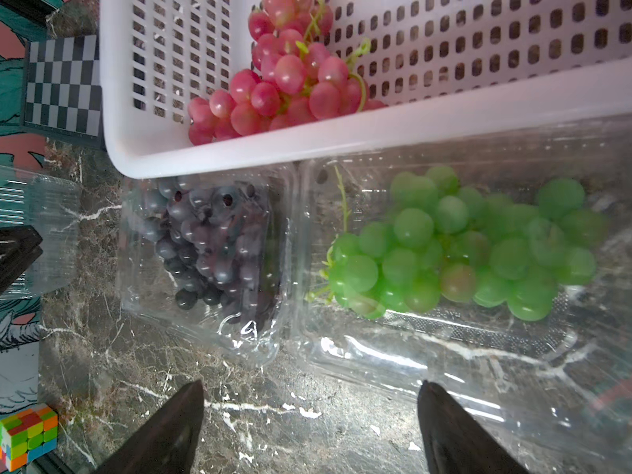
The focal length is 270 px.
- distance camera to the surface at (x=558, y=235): 13.0 cm
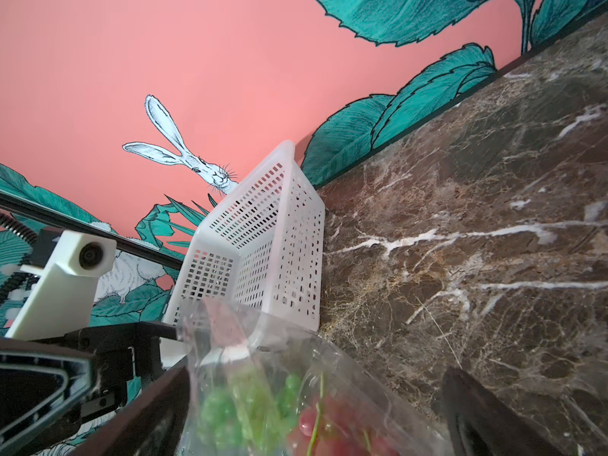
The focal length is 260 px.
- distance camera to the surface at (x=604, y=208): 16.2 cm
